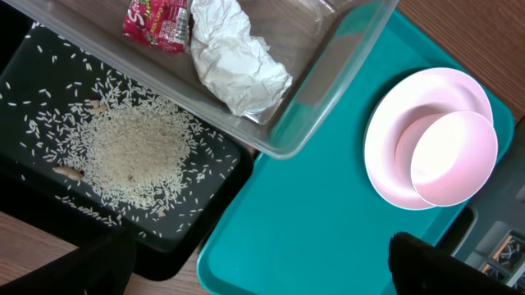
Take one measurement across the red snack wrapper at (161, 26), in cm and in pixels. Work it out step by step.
Physical size ≈ 5.9 cm
Endpoints: (123, 26), (187, 26)
Apparent size = 187 - 123 = 64 px
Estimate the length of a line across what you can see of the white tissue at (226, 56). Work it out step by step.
Physical size ≈ 6.5 cm
Endpoints: (199, 76), (254, 37)
Apparent size = √((254 - 199)² + (76 - 37)²) = 67 px
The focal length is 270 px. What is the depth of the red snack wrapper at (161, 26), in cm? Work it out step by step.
Distance = focal length × physical size / apparent size = 270 × 5.9 / 64 = 24.9 cm
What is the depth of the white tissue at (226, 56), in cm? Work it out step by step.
Distance = focal length × physical size / apparent size = 270 × 6.5 / 67 = 26.2 cm
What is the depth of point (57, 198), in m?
0.296
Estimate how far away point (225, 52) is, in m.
0.245
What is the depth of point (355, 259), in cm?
38.6
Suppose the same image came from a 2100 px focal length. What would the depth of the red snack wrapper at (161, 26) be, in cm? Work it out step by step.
Distance = focal length × physical size / apparent size = 2100 × 5.9 / 64 = 193.6 cm
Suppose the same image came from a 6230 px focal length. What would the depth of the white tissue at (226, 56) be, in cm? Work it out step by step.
Distance = focal length × physical size / apparent size = 6230 × 6.5 / 67 = 604.4 cm
